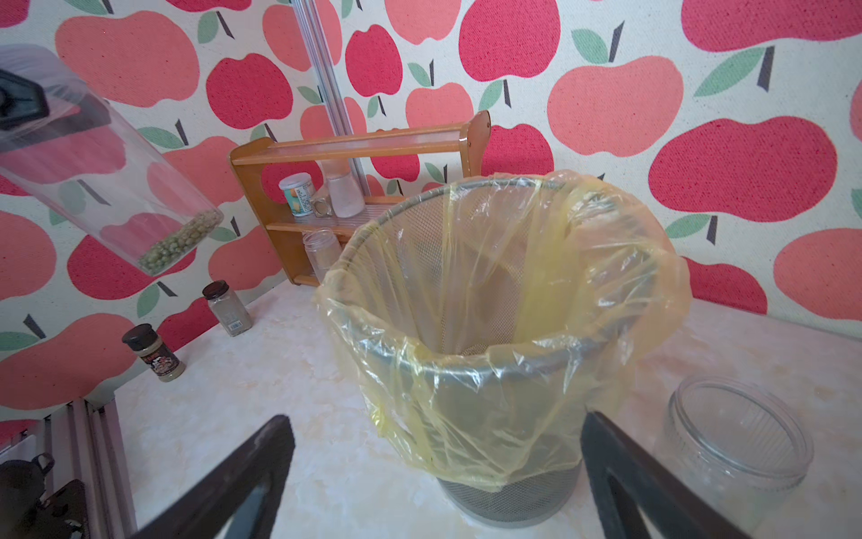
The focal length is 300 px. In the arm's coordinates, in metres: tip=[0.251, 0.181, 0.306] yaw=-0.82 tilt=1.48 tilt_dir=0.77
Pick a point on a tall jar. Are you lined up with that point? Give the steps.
Tall jar: at (76, 156)
Where the gripper would land if it went straight down: below the image
Gap right in the image ≈ -0.197 m
Gap up in the image ≈ 0.121 m
Image right, in the arm's axes = (cos(yaw), sin(yaw)) = (cos(-0.82), sin(-0.82)) = (0.682, -0.731)
Image up, in the arm's axes = (-sin(yaw), cos(yaw)) = (0.731, 0.682)
Move = gap right × image right + gap up × image up = -0.197 × (0.682, -0.731) + 0.121 × (0.731, 0.682) = (-0.046, 0.227) m
New position = tip + move = (0.251, 0.181) + (-0.046, 0.227) = (0.205, 0.408) m
Distance to move = √((-0.046)² + 0.227²) = 0.232 m
Lined up (within 0.02 m)? 0.232 ≥ 0.02, so no
